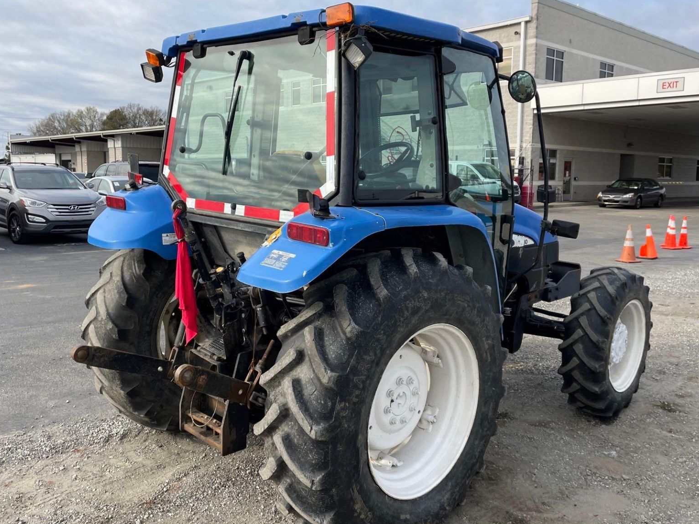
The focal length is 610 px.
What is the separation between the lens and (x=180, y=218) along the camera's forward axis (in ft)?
11.1

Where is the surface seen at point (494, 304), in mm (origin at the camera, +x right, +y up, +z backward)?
(809, -239, -3413)

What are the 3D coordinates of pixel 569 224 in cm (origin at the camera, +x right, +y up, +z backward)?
(155, 27, -432)

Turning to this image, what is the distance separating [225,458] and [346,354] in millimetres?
1604

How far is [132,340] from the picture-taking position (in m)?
3.53

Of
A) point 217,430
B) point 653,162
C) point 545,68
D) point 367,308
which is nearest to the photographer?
point 367,308

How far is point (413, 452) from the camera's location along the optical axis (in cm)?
306

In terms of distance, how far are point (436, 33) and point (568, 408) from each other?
2.89 m

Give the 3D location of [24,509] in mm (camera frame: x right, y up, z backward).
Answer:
(-1654, -1257, -3106)

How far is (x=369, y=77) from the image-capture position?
2894 millimetres

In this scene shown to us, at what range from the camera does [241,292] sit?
10.3ft

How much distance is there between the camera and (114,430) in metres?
4.01

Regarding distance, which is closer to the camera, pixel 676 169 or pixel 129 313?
pixel 129 313

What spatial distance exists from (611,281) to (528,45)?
28.2 meters

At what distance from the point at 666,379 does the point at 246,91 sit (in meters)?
4.22

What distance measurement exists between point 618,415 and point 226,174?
3161mm

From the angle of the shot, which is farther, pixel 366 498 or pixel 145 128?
pixel 145 128

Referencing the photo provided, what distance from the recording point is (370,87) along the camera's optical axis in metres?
2.90

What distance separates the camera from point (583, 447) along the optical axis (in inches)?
154

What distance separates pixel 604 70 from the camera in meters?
34.3

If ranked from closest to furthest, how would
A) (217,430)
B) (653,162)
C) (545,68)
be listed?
(217,430), (545,68), (653,162)

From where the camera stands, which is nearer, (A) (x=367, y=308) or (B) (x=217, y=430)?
(A) (x=367, y=308)

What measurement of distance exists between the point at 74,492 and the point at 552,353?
424 cm
